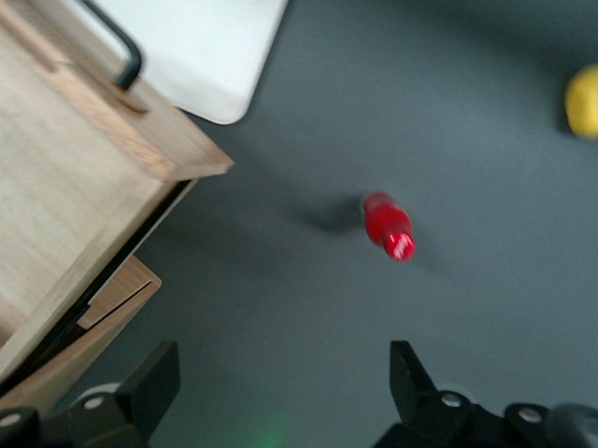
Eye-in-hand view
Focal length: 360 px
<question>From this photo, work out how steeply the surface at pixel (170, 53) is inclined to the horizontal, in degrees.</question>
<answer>0 degrees</answer>
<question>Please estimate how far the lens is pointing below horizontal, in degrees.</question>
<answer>75 degrees</answer>
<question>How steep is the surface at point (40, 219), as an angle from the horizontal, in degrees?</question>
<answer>3 degrees</answer>
